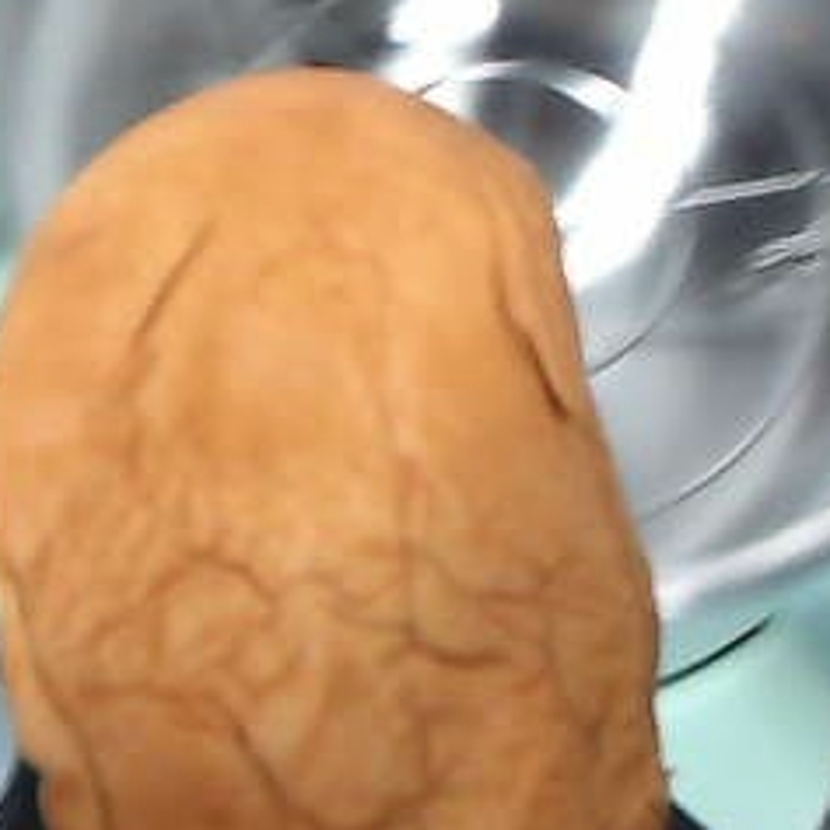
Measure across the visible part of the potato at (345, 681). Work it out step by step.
True size ≈ 4.5 cm
Endpoints: (18, 741), (655, 625)
Apparent size = sqrt((655 - 18)^2 + (741 - 625)^2) = 647 px
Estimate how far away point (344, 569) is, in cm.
9.8
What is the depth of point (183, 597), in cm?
9.9
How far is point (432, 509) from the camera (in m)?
0.100
